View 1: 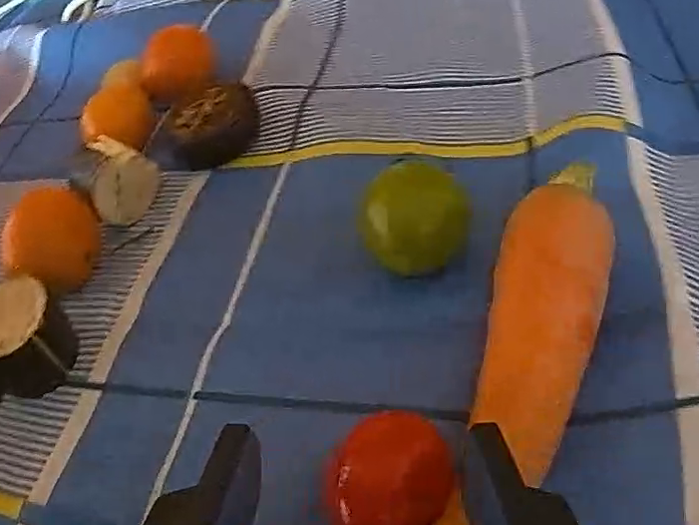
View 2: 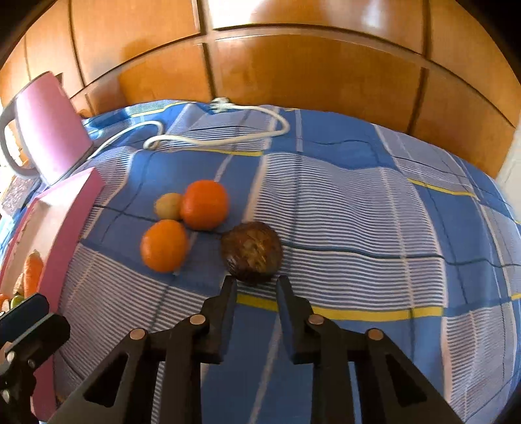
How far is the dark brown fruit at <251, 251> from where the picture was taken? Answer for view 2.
0.117 metres

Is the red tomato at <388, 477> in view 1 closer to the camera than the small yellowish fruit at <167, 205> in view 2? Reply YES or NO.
YES

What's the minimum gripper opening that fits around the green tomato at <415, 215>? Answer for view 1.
0.033 metres

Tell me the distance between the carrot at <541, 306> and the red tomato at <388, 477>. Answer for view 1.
0.051 metres

